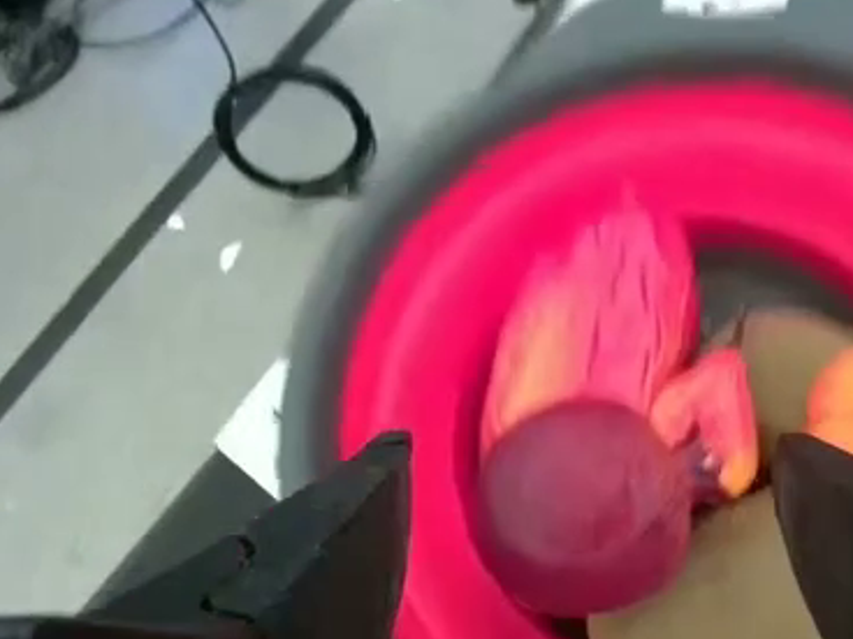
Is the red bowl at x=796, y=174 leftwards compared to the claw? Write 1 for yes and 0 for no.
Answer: 0
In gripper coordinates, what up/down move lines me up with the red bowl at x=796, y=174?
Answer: 0.024 metres up
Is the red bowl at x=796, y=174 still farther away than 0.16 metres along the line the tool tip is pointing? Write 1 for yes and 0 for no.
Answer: 0
